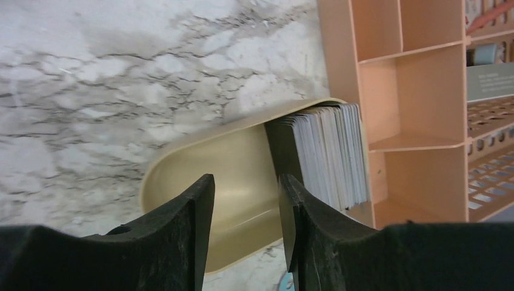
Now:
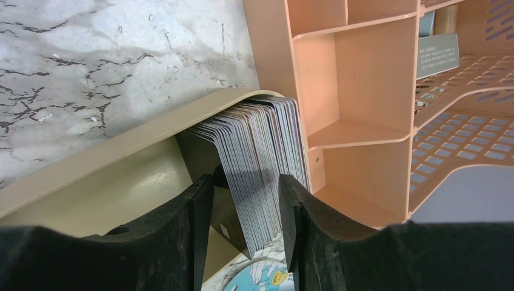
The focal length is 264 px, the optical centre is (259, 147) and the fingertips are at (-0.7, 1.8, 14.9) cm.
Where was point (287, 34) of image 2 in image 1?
[354, 59]
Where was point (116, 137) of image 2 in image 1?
[227, 124]
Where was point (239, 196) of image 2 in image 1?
[309, 176]
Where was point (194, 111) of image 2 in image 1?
[281, 108]
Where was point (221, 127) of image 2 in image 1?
[300, 117]
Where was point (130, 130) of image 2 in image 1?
[237, 120]
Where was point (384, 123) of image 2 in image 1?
[440, 135]
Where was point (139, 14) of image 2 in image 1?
[253, 48]
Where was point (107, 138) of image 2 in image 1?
[222, 125]
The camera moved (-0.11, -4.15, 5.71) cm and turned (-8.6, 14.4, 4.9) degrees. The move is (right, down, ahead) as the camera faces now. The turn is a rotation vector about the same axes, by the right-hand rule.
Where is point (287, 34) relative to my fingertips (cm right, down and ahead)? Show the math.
In image 1: (354, 59)
Lens distortion: small
Without the rotation = (354, 59) rotated by (8.6, -14.4, -4.9) degrees = (278, 13)
Shift in y = 13 − 34 = -21 px
Pixels from centre = 13 − 147 = -134 px
Depth = (focal length × move down − pixels from centre × move ahead) ÷ shift = (264 × (-4.15) − (-134) × 5.71) ÷ (-21) = (-1095.6 − (-765.14)) ÷ (-21) = -330.46 ÷ (-21) = 15.7 cm
Right of the camera = (x − centre x) × depth ÷ focal length = (287 − 259) × 15.7 ÷ 264 = 1.7 cm
Down from the camera = (y − centre y) × depth ÷ focal length = (34 − 147) × 15.7 ÷ 264 = -6.7 cm
Offset = (right, down, depth) − fingertips = (1.7, -6.7, 15.7) − (-0.7, 1.8, 14.9) = (2.4, -8.5, 0.8) cm
Between the fingers? no
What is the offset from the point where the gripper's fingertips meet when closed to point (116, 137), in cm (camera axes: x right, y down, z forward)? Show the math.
In image 1: (227, 124)
Lens distortion: small
Without the rotation = (227, 124) rotated by (8.6, -14.4, -4.9) degrees = (150, 86)
Shift in y = 86 − 137 = -51 px
Pixels from centre = 86 − 147 = -61 px
Depth = (focal length × move down − pixels from centre × move ahead) ÷ shift = (264 × (-4.15) − (-61) × 5.71) ÷ (-51) = (-1095.6 − (-348.31)) ÷ (-51) = -747.29 ÷ (-51) = 14.7 cm
Right of the camera = (x − centre x) × depth ÷ focal length = (116 − 259) × 14.7 ÷ 264 = -8.0 cm
Down from the camera = (y − centre y) × depth ÷ focal length = (137 − 147) × 14.7 ÷ 264 = -0.6 cm
Offset = (right, down, depth) − fingertips = (-8.0, -0.6, 14.7) − (-0.7, 1.8, 14.9) = (-7.3, -2.4, -0.2) cm
Between the fingers? no
